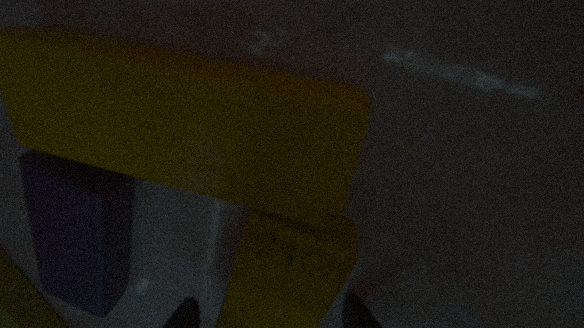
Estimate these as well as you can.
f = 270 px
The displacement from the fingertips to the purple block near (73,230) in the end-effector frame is 63 mm left, 29 mm up and 7 mm forward.
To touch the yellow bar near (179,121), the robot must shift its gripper 21 mm left, 67 mm up and 2 mm back.
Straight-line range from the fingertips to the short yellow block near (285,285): 24 mm.
